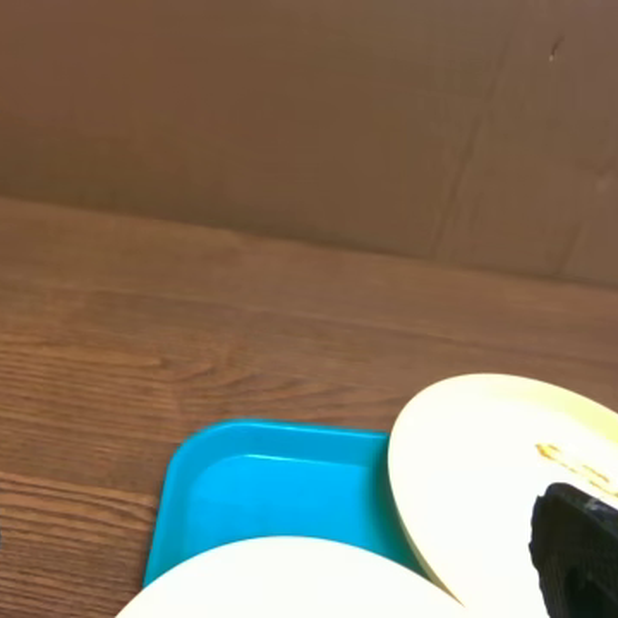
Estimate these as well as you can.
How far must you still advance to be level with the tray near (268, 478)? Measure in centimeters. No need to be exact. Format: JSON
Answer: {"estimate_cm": 17}
